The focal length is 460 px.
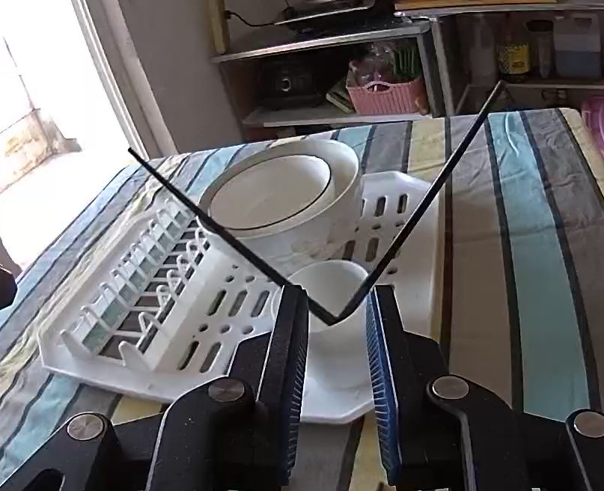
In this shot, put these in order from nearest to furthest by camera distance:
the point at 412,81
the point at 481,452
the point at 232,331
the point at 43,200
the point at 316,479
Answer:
the point at 481,452
the point at 316,479
the point at 232,331
the point at 412,81
the point at 43,200

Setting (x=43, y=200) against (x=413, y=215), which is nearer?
(x=413, y=215)

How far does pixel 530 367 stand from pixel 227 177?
32.7cm

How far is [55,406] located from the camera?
1.214 ft

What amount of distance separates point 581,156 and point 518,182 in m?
0.088

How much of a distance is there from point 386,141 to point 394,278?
0.850 ft

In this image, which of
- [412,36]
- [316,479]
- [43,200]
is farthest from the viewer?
[43,200]

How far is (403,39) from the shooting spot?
122.2cm

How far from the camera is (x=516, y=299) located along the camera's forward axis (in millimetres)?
328

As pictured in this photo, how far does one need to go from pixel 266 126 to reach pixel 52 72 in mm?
2147

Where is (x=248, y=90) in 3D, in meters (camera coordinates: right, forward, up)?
(-0.196, 1.583, 0.549)

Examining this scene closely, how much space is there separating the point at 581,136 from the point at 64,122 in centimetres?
336.8

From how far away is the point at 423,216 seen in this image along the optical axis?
1.373ft

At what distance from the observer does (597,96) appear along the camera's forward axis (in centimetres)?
122.8

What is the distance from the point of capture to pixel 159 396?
33.6 cm

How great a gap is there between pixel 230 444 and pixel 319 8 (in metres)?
1.347

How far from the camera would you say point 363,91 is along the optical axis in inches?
50.70

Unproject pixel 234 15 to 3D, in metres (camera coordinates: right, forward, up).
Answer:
(-0.246, 1.449, 0.790)

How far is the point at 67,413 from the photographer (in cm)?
35.9

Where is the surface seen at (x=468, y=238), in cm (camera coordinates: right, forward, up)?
(14.9, 39.8, 0.4)

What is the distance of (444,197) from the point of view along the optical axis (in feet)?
1.487

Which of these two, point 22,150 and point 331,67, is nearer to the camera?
point 331,67

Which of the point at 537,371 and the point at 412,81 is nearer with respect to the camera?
the point at 537,371
